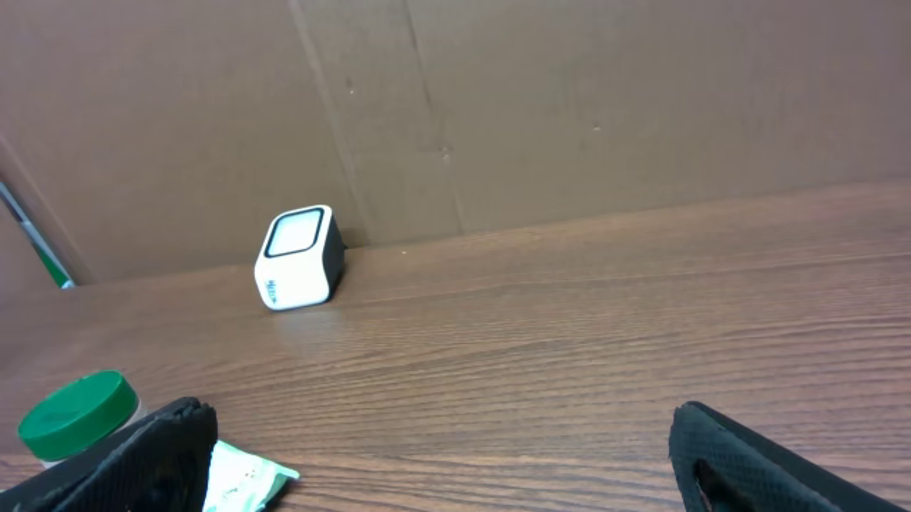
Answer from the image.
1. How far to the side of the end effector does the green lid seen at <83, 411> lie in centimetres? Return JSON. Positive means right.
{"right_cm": -25.8}
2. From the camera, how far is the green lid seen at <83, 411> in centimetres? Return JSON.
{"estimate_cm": 31.9}
